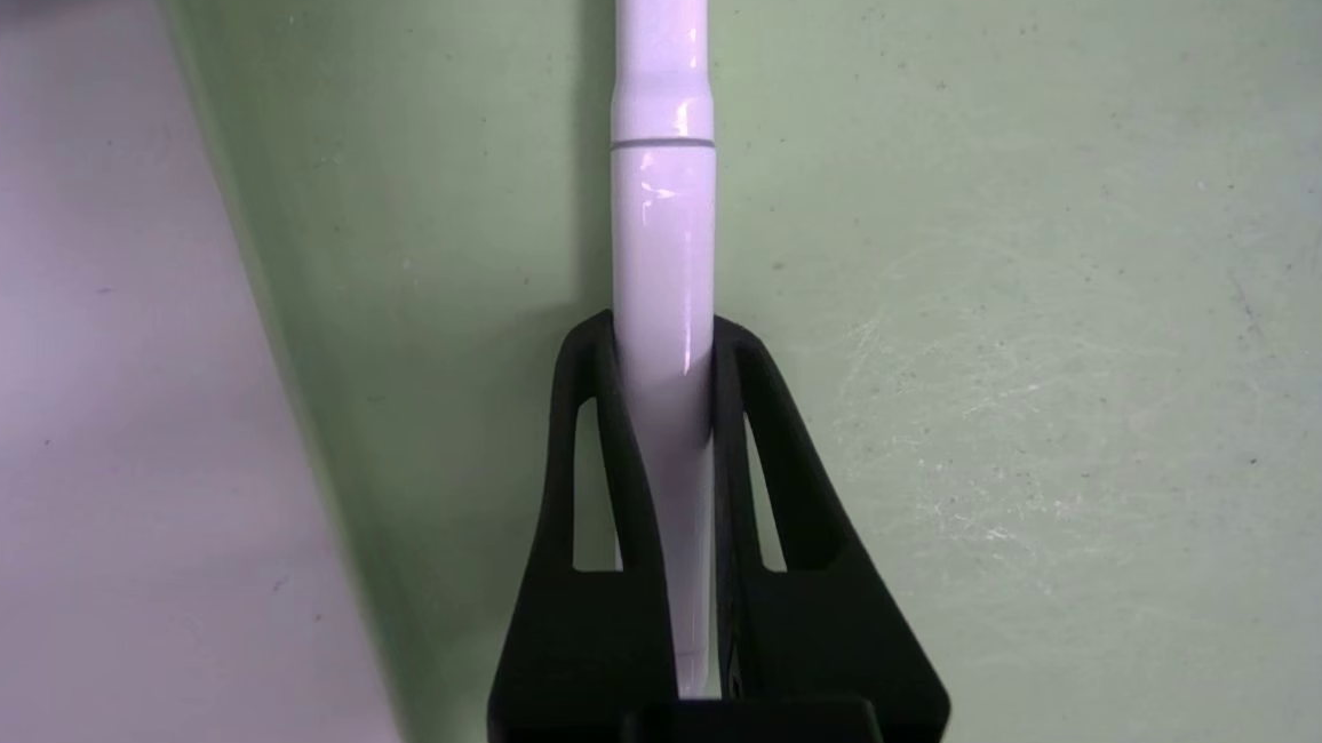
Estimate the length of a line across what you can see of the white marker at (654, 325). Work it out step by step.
Real size ≈ 1.5 cm
Edges: (615, 325), (713, 325)
Size in the image = 713 - 615 = 98 px
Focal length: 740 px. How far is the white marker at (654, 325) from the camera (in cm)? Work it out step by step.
Distance = focal length * real size / size in the image = 740 * 1.5 / 98 = 11.3 cm
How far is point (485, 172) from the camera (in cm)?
12.2
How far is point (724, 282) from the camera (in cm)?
12.5
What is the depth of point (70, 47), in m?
0.119
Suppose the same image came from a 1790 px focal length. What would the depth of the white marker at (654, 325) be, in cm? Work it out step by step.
Distance = focal length * real size / size in the image = 1790 * 1.5 / 98 = 27.4 cm
